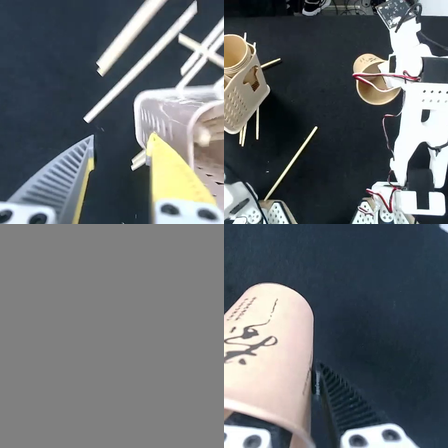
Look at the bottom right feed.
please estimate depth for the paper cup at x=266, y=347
105 mm

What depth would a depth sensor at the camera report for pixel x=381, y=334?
350 mm

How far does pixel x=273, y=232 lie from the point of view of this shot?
309 mm

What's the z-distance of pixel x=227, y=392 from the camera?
79 mm

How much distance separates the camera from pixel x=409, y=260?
372 mm

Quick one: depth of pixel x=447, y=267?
392 mm

